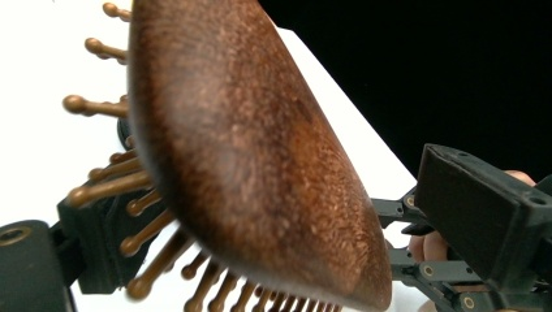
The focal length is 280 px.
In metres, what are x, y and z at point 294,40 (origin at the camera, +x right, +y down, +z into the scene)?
(0.035, -0.216, 0.527)

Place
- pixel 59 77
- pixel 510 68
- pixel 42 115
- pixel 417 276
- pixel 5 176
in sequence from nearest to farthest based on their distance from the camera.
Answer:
pixel 417 276
pixel 5 176
pixel 42 115
pixel 59 77
pixel 510 68

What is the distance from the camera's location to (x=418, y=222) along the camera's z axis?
182mm

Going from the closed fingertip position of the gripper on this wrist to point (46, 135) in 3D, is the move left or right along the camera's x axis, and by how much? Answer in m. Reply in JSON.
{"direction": "left", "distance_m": 0.171}

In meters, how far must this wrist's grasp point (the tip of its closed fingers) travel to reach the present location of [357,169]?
0.31

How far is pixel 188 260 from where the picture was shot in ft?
0.67

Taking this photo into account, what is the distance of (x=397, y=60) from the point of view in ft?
3.38

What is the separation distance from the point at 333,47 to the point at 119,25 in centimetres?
102.0

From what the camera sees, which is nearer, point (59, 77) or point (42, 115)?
point (42, 115)

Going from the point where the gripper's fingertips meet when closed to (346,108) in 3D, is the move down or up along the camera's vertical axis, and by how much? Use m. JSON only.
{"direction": "up", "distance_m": 0.085}

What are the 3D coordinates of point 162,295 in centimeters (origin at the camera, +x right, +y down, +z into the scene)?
(-7.4, 9.1, 18.3)

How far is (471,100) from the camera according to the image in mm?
927

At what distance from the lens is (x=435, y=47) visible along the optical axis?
94.8 cm

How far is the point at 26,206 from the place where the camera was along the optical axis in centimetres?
16.9

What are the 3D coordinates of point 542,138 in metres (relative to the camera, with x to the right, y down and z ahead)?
(0.809, -0.054, 0.853)

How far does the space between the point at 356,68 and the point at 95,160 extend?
1.10m

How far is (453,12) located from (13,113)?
1114 mm

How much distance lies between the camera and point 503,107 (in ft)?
2.89

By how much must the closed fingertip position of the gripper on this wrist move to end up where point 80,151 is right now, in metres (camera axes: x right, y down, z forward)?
(-0.152, -0.005, 0.092)

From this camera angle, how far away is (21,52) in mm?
220

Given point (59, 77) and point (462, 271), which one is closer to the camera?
point (462, 271)

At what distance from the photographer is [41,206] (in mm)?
173

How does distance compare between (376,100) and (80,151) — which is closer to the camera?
(80,151)

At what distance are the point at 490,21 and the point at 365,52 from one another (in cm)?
39.1

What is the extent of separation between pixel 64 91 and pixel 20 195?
92 millimetres

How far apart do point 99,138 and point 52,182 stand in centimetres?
4.7

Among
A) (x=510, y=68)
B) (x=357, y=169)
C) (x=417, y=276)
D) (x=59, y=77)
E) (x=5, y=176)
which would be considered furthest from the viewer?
(x=510, y=68)
